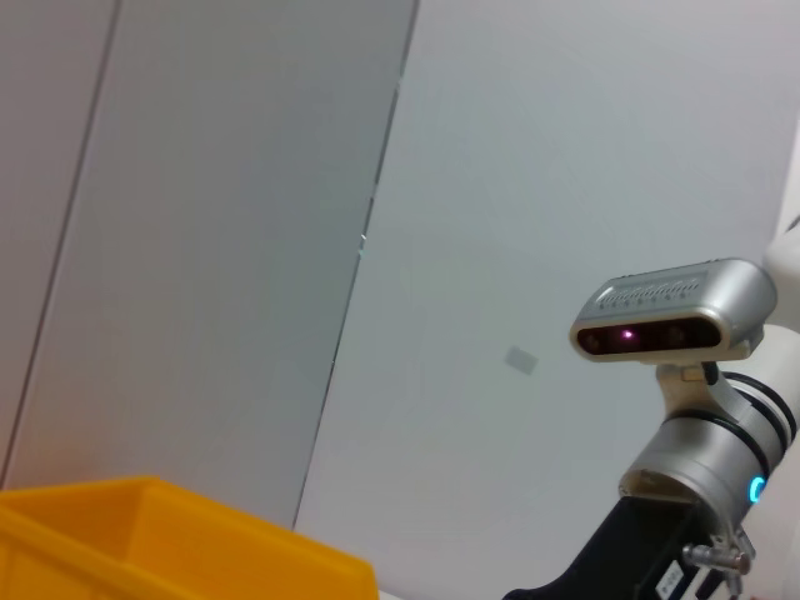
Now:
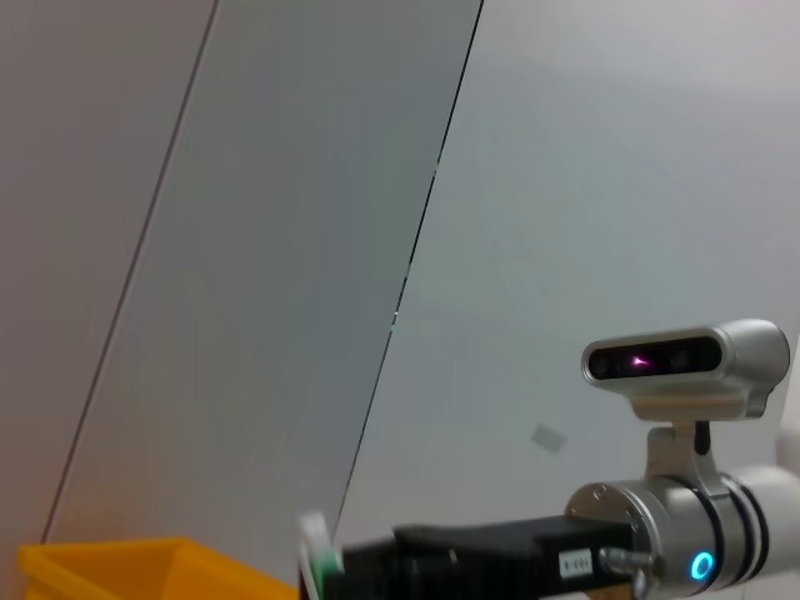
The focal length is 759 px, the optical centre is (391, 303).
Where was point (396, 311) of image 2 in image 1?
[364, 235]
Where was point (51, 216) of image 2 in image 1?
out of view
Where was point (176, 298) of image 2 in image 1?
[126, 229]
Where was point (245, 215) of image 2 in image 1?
[196, 137]
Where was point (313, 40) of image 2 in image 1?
out of view
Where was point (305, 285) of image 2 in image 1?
[266, 211]
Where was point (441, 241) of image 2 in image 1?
[409, 160]
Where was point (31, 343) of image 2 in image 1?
out of view
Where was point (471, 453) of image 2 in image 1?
[445, 376]
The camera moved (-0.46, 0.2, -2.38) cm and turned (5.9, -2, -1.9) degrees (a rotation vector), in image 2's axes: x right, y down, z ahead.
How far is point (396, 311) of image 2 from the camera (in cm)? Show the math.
Match in image 1: (364, 235)
Lens distortion: small
Corrected for the turn = (364, 235) rotated by (-5.9, 2, 1.9) degrees = (392, 313)
Parallax in x = 392 − 396 = -4 px, too small to triangulate
Depth by eye ≈ 84.6 cm
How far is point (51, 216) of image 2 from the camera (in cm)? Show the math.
Match in image 1: out of view, so can't triangulate
Depth by eye ≈ 42.8 cm
